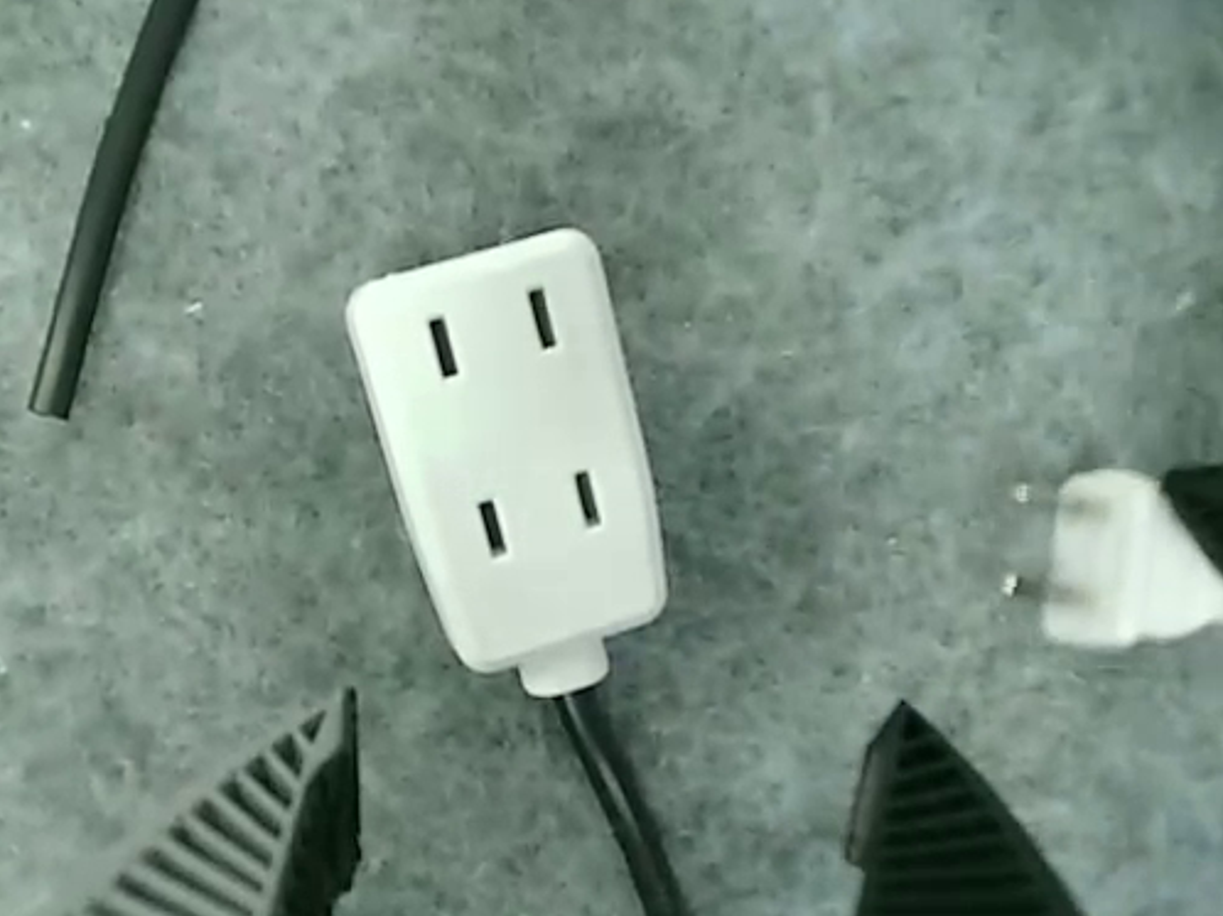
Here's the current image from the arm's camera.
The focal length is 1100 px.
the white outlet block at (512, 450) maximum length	2.2 in
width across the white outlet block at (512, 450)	1.2 in
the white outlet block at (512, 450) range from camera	5.1 in
